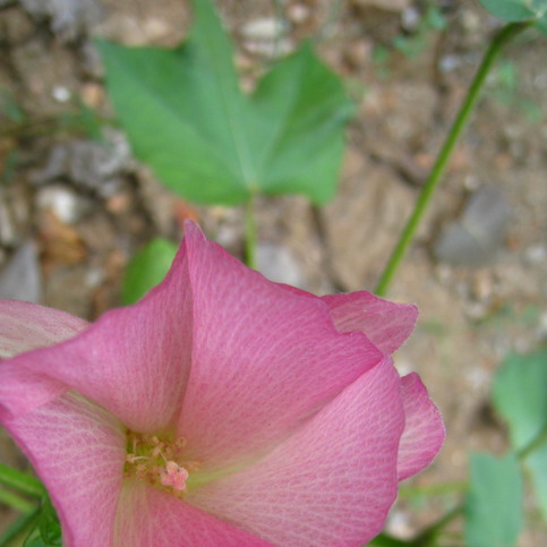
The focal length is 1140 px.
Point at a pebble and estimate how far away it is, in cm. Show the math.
Position in the image: (19, 276)
Edge pixels: (8, 298), (36, 245)
Size in pixels = sqrt((36 - 8)^2 + (298 - 245)^2) = 60 px
Physical size ≈ 1.7 cm
Depth = focal length * physical size / size in pixels = 1140 * 1.7 / 60 = 32.3 cm
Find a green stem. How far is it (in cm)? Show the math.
Position in the image: (447, 151)
Edge pixels: (377, 293), (509, 24)
Size in pixels = sqrt((509 - 377)^2 + (293 - 24)^2) = 300 px
Physical size ≈ 5.9 cm
Depth = focal length * physical size / size in pixels = 1140 * 5.9 / 300 = 22.4 cm
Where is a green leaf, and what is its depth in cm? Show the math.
Position in the image: (229, 120)
Edge pixels: (107, 75), (340, 154)
Size in pixels = sqrt((340 - 107)^2 + (154 - 75)^2) = 246 px
Physical size ≈ 6.0 cm
Depth = focal length * physical size / size in pixels = 1140 * 6.0 / 246 = 27.8 cm
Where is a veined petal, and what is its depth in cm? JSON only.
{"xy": [88, 523], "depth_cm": 14.8}
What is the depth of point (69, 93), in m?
0.320
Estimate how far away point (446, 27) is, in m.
0.346
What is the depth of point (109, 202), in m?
0.325
